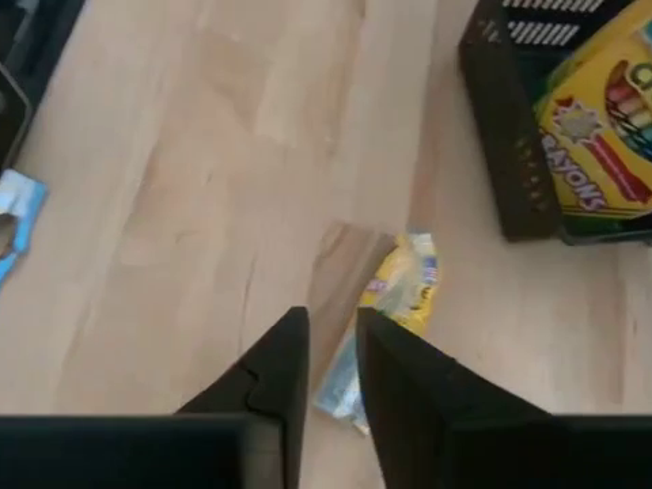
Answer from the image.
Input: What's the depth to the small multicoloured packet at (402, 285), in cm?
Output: approx. 20.5 cm
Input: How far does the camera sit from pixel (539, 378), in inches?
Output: approx. 9.5 in
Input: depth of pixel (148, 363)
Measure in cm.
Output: approx. 19.0 cm
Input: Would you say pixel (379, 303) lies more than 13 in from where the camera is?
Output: nope
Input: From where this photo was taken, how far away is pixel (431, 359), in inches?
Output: approx. 3.1 in
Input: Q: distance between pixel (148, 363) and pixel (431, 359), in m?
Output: approx. 0.152 m
